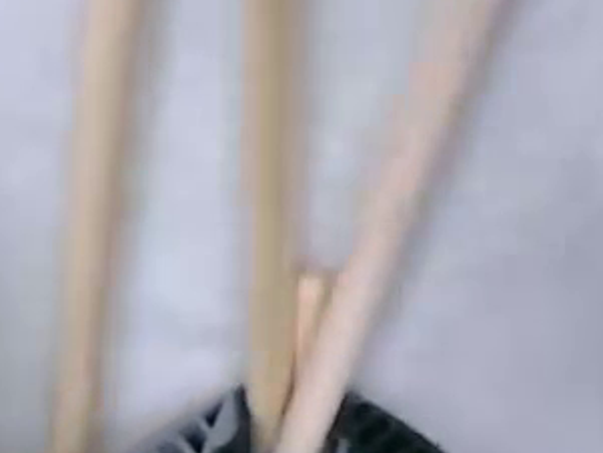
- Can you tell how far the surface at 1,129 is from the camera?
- 12.0 centimetres
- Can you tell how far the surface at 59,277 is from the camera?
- 12.8 centimetres
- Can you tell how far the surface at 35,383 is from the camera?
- 13.5 centimetres
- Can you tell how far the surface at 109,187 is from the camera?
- 12.2 centimetres
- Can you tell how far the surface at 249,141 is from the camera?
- 11.9 centimetres
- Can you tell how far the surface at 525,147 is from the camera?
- 11.9 centimetres
